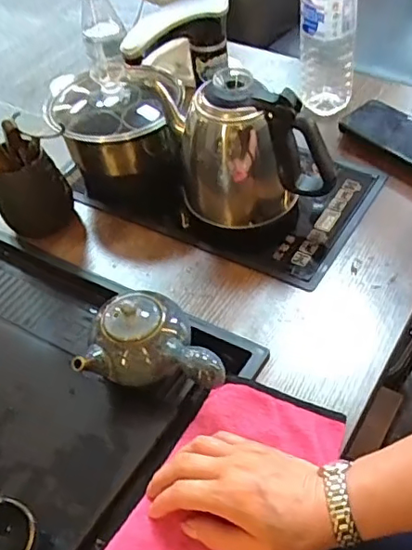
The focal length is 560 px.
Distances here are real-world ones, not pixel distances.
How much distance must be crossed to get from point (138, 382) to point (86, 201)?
287 millimetres

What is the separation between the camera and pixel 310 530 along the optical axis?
38.1 cm

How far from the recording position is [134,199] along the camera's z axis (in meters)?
0.758

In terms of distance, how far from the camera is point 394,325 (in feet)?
1.788

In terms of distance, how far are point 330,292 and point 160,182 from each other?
0.941 feet

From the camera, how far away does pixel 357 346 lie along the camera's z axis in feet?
1.779

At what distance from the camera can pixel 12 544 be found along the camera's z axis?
437 millimetres

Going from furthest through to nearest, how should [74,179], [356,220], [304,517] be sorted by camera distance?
[74,179], [356,220], [304,517]

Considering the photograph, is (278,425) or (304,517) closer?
(304,517)

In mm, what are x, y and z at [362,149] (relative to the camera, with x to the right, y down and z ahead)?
(204, -162, 720)

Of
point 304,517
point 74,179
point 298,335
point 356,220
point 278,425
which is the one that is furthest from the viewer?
point 74,179

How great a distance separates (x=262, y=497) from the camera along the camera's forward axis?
0.384 m

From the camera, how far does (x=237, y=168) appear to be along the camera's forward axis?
2.128ft

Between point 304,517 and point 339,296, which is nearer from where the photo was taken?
point 304,517

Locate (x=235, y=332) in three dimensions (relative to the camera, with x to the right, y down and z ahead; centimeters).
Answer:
(3.1, 5.9, 56.4)

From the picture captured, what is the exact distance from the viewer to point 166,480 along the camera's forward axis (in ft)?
1.369

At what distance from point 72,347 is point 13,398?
0.237ft

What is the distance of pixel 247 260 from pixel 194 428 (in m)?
0.215

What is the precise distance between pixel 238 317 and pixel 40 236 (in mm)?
264

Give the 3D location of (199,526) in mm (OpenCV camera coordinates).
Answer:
(-5, 192, 413)

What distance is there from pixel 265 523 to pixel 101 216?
1.423 ft

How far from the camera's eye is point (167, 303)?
0.537 m

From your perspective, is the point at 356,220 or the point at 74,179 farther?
the point at 74,179
